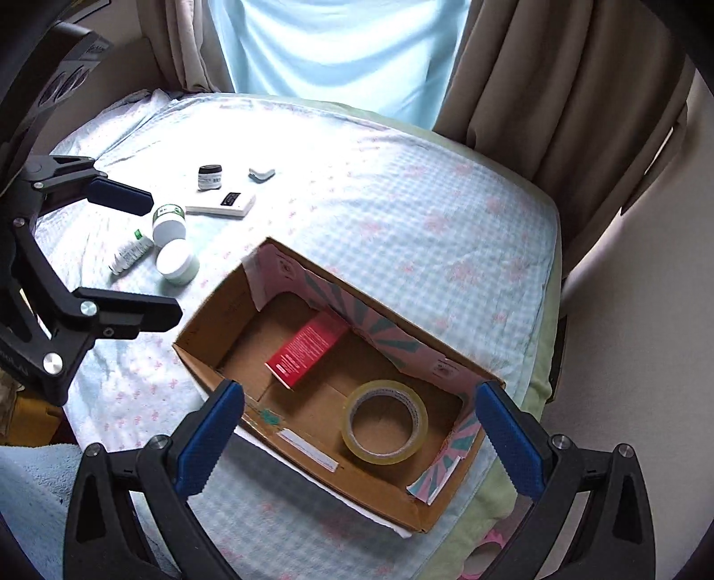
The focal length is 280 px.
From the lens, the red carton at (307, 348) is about 0.308 metres away.
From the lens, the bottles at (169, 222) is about 0.380 metres away.
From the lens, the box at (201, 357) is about 0.287 metres away.
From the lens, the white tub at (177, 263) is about 0.362 metres away.
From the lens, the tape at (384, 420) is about 0.308 metres away.
